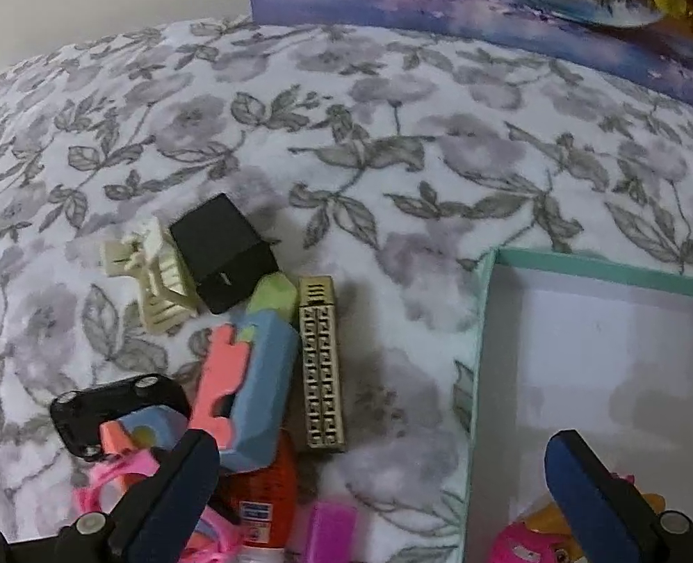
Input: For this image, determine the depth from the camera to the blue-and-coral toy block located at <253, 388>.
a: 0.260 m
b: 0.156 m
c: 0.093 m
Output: b
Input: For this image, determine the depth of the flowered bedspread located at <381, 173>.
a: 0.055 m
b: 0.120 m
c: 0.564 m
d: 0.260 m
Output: d
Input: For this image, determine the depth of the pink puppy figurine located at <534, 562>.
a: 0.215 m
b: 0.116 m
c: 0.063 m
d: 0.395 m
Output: b
